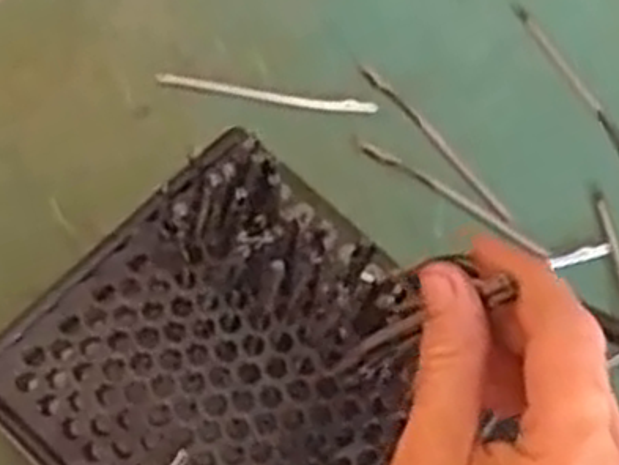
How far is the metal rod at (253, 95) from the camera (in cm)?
53.6
